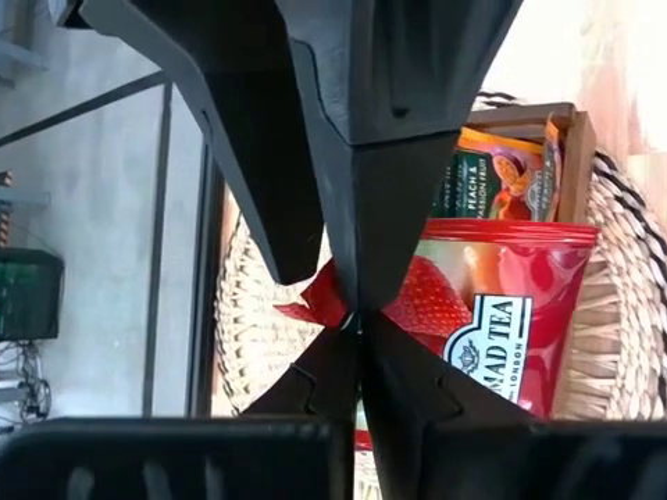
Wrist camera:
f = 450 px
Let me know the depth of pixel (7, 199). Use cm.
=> Around 252.5 cm.
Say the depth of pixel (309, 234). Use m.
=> Around 0.113 m.
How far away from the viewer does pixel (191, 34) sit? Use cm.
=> Around 9.2 cm.
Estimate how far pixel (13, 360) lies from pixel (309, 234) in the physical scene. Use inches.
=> Around 119.7 in.
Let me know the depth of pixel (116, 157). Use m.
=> Around 2.152 m.
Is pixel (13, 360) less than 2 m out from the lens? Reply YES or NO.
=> NO.
